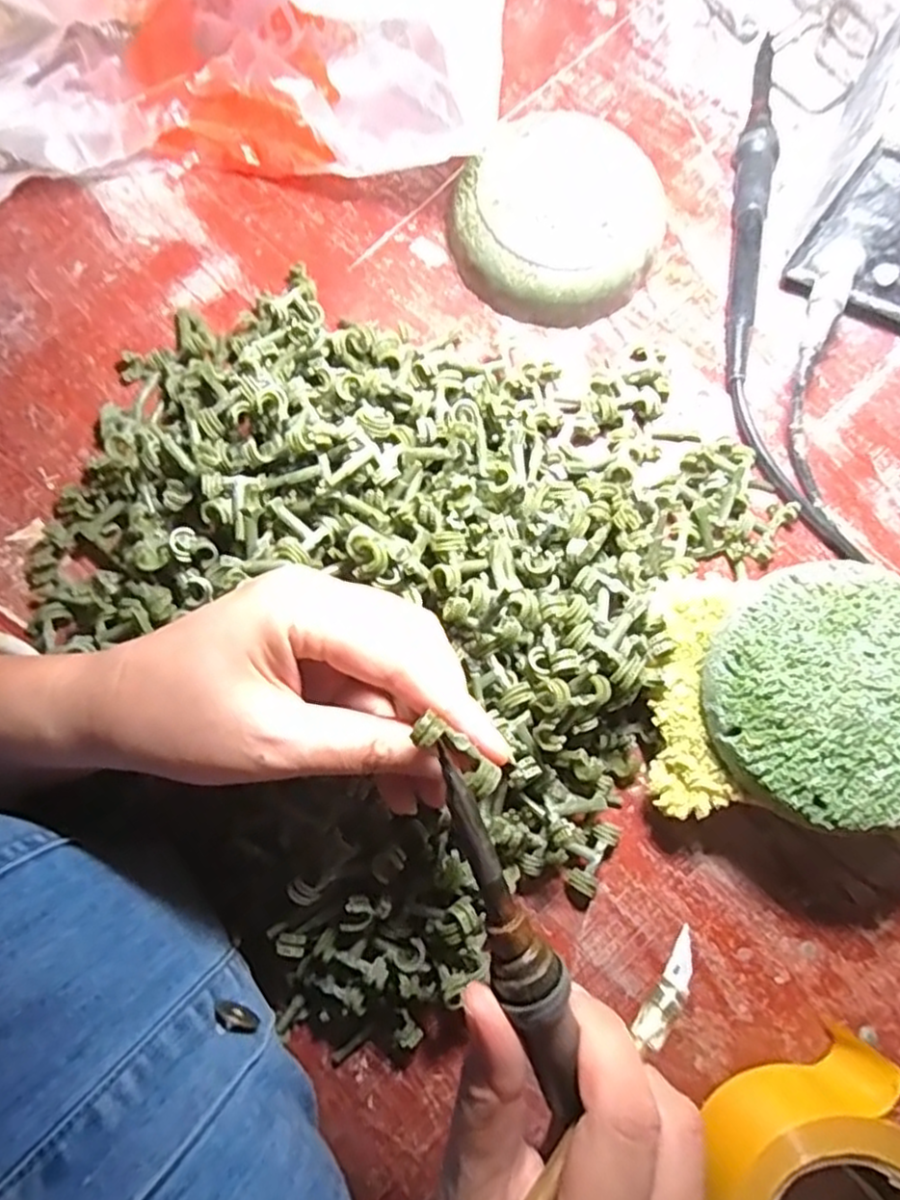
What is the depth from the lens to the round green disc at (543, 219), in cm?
35.9
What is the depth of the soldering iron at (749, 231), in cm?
37.4
